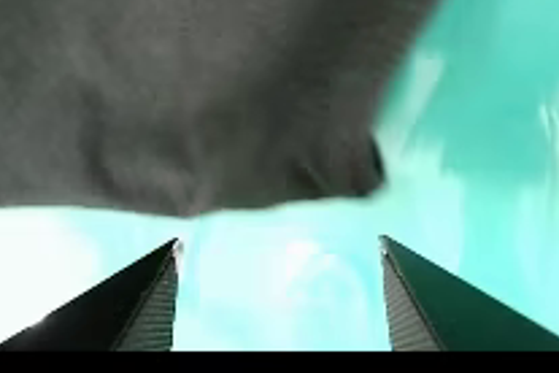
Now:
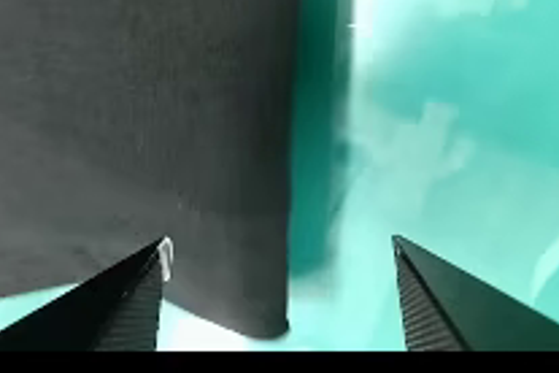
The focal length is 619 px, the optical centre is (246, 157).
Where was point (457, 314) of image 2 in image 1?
on the gripper
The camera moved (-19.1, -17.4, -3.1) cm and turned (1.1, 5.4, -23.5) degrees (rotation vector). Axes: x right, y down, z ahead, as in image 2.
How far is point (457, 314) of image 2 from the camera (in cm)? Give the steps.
In image 1: it moves with the camera, so can't triangulate
Estimated depth ~ 11.8 cm
